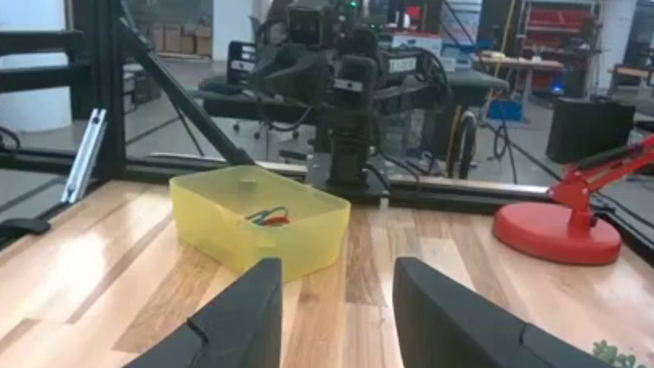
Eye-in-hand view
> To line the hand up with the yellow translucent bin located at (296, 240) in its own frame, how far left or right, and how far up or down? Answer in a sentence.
To line the gripper up with the yellow translucent bin located at (296, 240) in its own frame, it should move 6mm to the left and 170mm down.
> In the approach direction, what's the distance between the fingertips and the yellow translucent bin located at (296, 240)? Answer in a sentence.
To be level with the yellow translucent bin located at (296, 240), the gripper must still advance 361mm.
